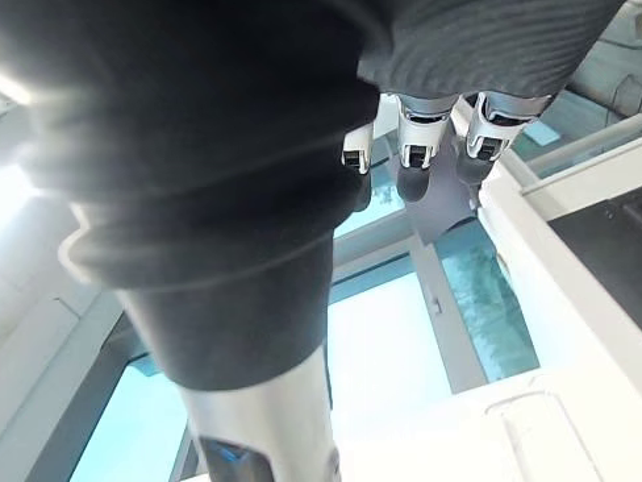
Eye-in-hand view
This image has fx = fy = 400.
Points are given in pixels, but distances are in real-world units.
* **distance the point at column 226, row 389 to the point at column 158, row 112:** 4.5 cm
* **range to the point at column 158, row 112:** 5.2 cm
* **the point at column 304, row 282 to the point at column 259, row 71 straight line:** 3.1 cm
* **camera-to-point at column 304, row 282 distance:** 6.5 cm
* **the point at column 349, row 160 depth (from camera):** 15.7 cm
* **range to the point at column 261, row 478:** 6.8 cm
